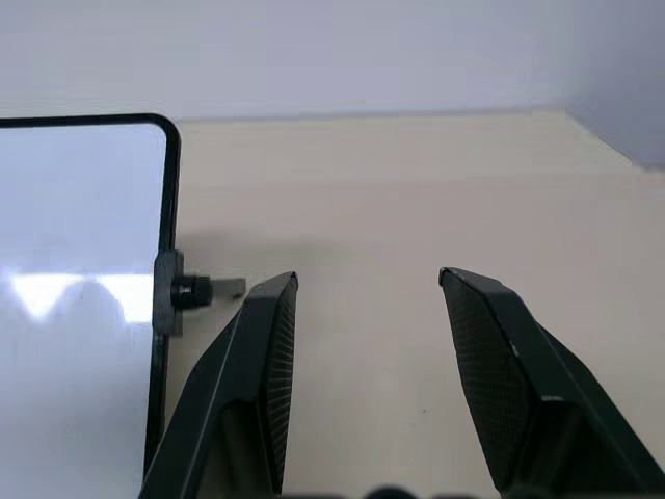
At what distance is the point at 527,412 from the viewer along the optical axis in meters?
0.061

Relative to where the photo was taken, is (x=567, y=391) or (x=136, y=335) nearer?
(x=567, y=391)

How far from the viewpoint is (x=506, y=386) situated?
6.7cm

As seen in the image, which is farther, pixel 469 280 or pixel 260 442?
pixel 469 280

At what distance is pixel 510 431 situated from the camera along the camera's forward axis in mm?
67

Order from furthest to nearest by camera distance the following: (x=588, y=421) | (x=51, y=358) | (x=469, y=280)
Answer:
1. (x=51, y=358)
2. (x=469, y=280)
3. (x=588, y=421)

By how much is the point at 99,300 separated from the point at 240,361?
128 mm

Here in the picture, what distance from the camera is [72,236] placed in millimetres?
172

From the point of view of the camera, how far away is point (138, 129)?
186 millimetres

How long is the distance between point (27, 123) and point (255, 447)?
0.194 m

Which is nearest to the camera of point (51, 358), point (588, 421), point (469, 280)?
point (588, 421)

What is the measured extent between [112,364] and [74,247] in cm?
5.2

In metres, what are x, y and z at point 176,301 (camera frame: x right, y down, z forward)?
(-0.062, 0.022, 0.167)

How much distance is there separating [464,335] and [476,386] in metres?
0.011

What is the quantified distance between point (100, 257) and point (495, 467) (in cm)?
16.2

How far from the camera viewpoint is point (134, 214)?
0.176 meters

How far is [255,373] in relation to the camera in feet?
0.207

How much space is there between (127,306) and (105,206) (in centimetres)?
4.5

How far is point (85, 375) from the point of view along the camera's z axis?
159 mm

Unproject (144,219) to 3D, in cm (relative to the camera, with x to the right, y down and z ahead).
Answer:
(-7.8, -1.3, 17.6)

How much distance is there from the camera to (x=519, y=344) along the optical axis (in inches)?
2.59

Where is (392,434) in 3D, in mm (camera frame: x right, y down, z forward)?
(28, 79, 174)

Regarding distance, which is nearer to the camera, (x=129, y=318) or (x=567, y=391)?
(x=567, y=391)
